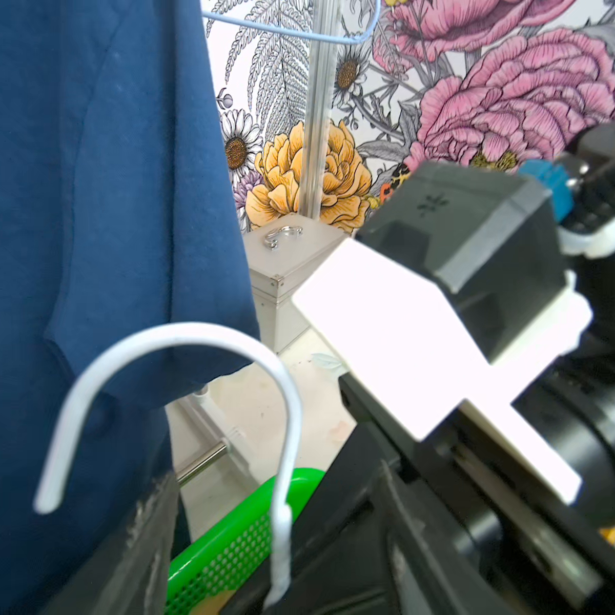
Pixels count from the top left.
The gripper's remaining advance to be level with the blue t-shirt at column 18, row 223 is 0.126 meters.
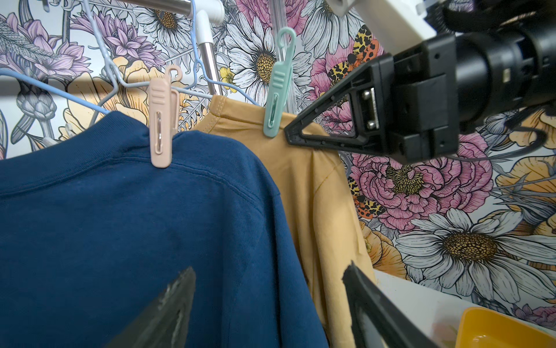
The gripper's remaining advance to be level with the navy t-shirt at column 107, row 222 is 0.054 meters.
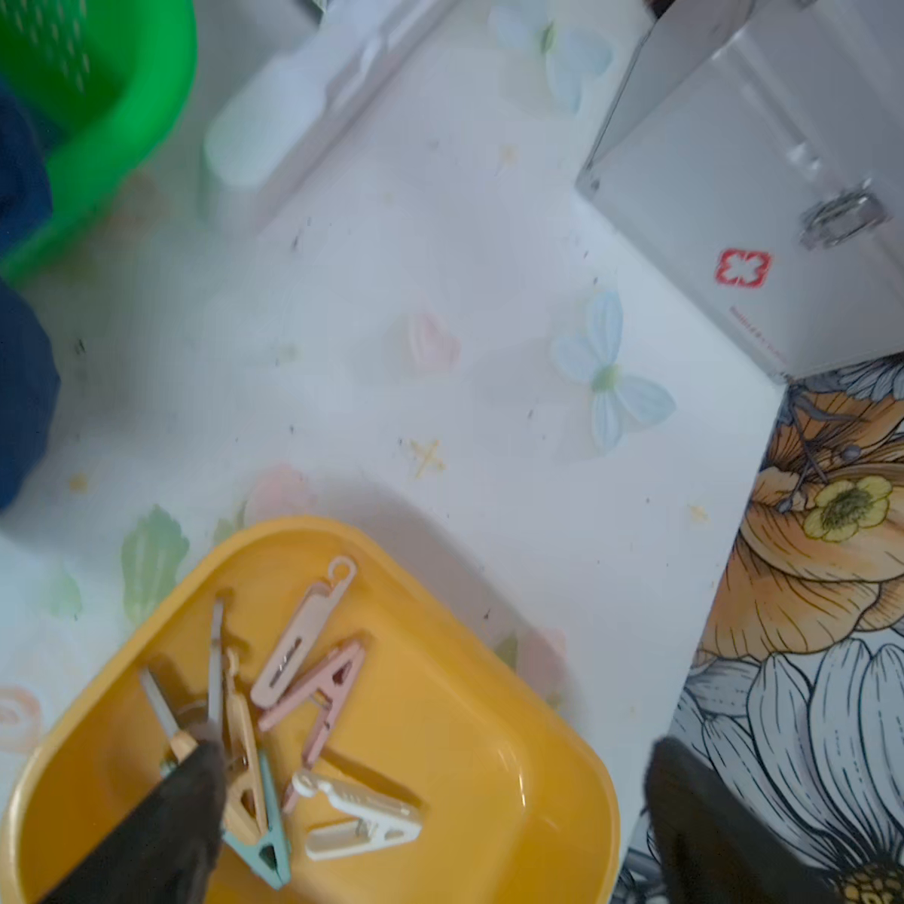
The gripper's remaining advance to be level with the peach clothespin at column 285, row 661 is 0.117 meters.
